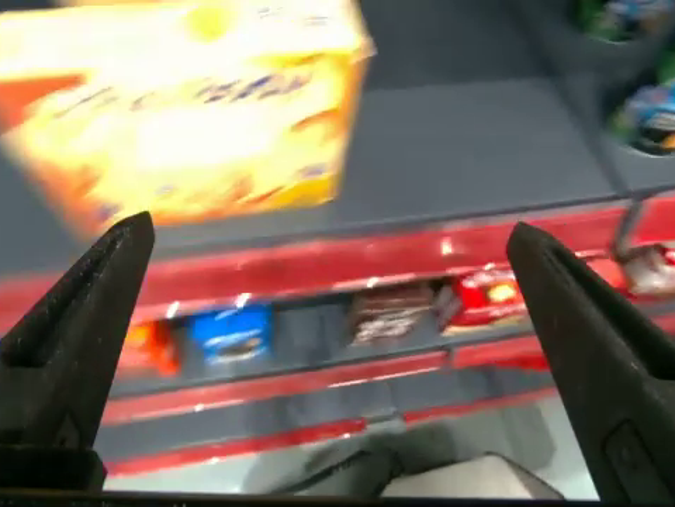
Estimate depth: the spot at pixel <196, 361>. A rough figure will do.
Close to 68 cm.

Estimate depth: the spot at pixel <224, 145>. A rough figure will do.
Close to 26 cm.

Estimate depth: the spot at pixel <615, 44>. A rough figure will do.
Close to 46 cm.

